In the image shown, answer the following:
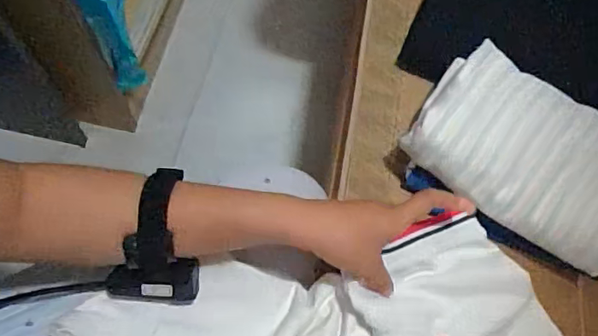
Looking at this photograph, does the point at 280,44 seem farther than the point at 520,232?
Yes

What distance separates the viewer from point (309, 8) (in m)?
1.024

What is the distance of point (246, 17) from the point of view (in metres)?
1.058

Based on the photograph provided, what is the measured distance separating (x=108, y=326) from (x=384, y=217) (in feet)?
0.812

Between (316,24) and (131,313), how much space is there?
70.9 centimetres

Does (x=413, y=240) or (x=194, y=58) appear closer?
(x=413, y=240)

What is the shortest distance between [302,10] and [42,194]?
744 millimetres

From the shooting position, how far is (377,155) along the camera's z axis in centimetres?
56.6

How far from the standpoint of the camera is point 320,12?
3.320ft

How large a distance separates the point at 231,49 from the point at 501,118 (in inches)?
26.70

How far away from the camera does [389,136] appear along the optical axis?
0.573m

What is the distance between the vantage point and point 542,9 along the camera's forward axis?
1.971 feet

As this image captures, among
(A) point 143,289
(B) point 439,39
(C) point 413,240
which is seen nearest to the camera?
(A) point 143,289

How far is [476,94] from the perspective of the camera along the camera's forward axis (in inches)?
19.96

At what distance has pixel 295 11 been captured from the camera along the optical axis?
103.1 cm

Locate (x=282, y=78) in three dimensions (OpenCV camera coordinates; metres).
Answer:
(-0.032, -0.176, 1.045)

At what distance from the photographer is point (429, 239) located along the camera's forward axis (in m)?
0.499

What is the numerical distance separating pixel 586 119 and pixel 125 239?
436mm

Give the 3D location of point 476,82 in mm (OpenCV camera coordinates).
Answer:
(175, -85, 512)

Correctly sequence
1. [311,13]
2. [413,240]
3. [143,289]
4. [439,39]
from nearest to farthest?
[143,289], [413,240], [439,39], [311,13]

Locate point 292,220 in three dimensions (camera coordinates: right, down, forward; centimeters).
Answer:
(-0.5, 4.2, 42.3)

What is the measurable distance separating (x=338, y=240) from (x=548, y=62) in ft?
1.237

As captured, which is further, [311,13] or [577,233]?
[311,13]
